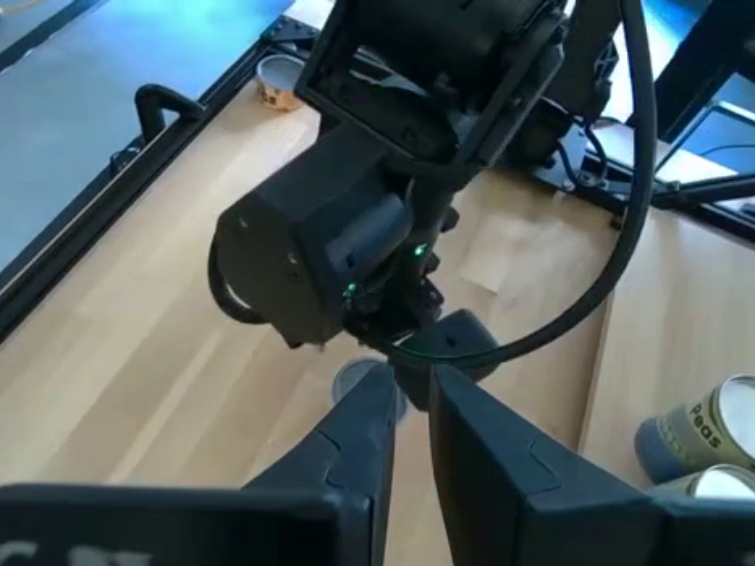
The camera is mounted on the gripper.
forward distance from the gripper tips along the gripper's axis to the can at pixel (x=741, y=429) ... 0.209m
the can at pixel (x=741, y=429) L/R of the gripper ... right
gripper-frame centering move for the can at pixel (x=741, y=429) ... right 0.252m, then down 0.153m
